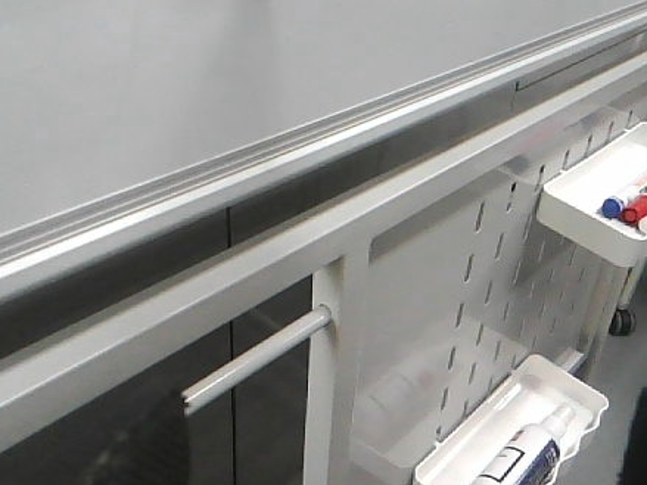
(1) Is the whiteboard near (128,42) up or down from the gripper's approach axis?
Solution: It's up.
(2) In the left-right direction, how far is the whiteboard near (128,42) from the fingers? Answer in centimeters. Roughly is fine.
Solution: It's 8cm left.
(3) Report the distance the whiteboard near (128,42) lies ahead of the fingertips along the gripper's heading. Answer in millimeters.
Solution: Approximately 124mm.
